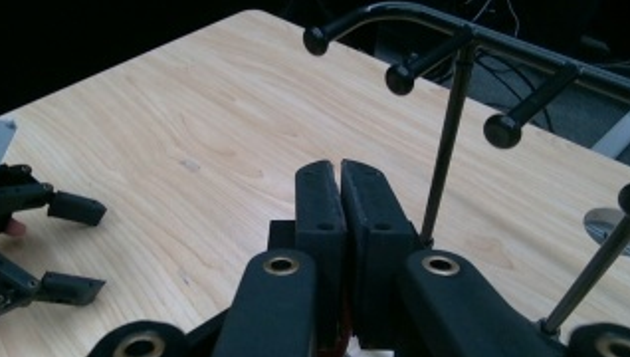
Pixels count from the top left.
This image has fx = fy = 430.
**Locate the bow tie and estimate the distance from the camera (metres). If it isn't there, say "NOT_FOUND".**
NOT_FOUND

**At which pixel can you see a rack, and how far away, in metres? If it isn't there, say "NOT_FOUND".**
(476, 38), 0.187 m

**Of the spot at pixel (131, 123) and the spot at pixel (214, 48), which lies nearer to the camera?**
spot at pixel (131, 123)

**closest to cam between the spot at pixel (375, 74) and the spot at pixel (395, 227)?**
spot at pixel (395, 227)

